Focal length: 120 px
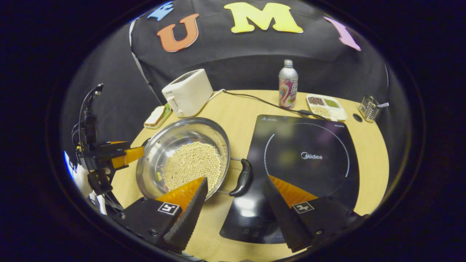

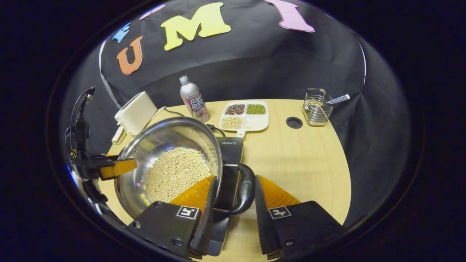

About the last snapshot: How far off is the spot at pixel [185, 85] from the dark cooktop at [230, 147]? 9.7 inches
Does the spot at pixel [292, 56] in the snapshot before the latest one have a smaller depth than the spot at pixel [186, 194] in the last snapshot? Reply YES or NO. NO
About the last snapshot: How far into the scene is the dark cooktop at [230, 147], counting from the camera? 9.8 inches
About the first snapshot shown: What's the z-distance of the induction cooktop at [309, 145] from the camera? 8.5 inches
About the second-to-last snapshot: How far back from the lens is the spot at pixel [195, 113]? 17.4 inches
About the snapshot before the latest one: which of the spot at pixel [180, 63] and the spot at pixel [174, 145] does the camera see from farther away the spot at pixel [180, 63]
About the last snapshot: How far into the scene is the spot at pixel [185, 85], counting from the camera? 11.9 inches
